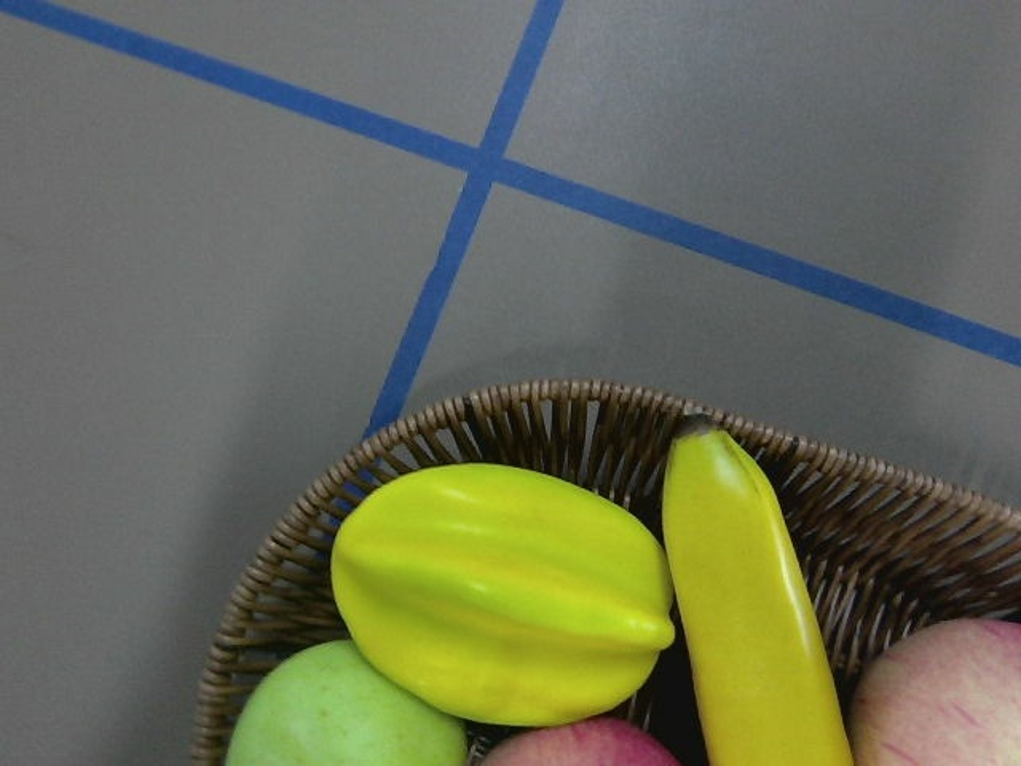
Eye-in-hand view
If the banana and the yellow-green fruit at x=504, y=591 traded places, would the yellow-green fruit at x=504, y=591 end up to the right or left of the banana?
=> right
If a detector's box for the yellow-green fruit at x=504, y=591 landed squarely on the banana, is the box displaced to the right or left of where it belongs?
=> right
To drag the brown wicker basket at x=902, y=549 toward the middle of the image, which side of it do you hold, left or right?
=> left
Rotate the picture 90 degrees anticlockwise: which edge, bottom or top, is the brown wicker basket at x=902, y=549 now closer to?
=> top
